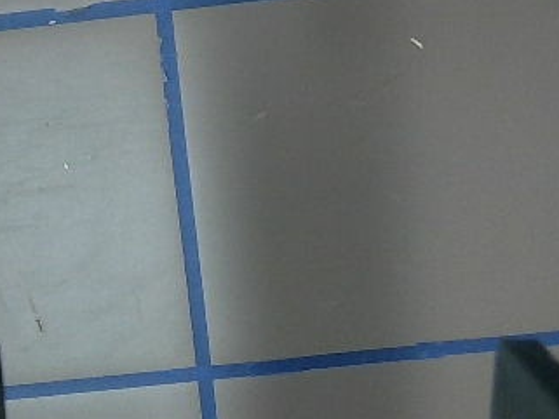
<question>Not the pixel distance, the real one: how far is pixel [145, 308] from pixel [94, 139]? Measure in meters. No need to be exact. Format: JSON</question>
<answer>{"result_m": 0.11}</answer>
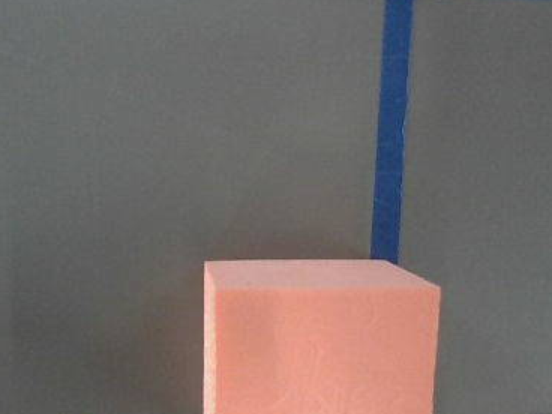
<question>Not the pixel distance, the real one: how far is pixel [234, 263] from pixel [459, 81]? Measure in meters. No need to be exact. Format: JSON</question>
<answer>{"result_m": 0.10}</answer>
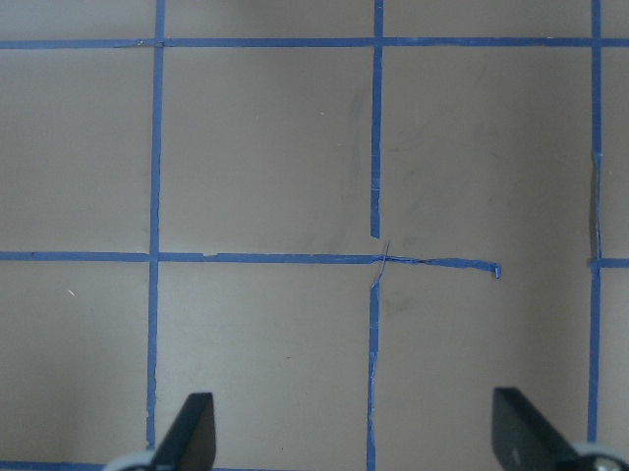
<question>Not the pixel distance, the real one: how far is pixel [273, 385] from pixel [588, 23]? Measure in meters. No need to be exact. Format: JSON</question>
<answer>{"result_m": 0.51}</answer>
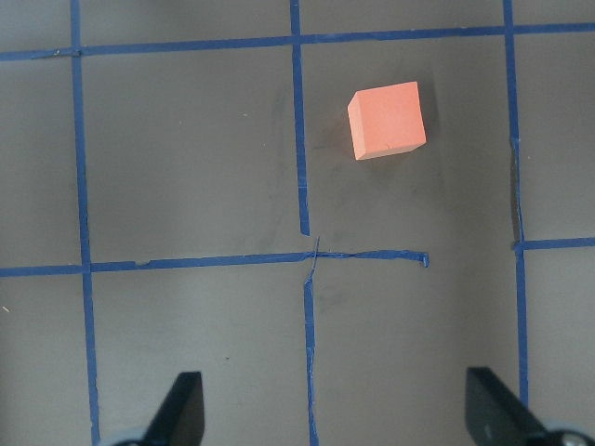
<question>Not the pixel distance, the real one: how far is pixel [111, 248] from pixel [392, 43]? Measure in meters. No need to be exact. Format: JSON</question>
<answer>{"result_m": 0.38}</answer>
